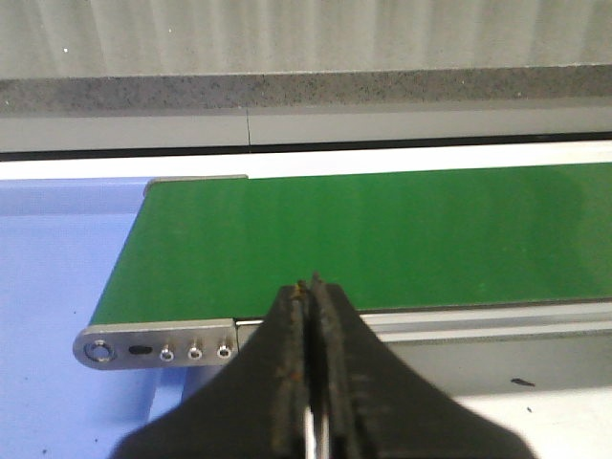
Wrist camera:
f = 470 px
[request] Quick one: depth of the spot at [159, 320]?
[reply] about 24.3 centimetres
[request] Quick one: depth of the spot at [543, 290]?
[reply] about 25.9 centimetres
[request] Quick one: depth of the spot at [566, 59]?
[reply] about 52.6 centimetres
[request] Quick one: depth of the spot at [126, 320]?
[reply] about 24.4 centimetres
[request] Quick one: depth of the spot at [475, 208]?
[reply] about 32.7 centimetres
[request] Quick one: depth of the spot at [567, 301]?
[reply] about 25.4 centimetres
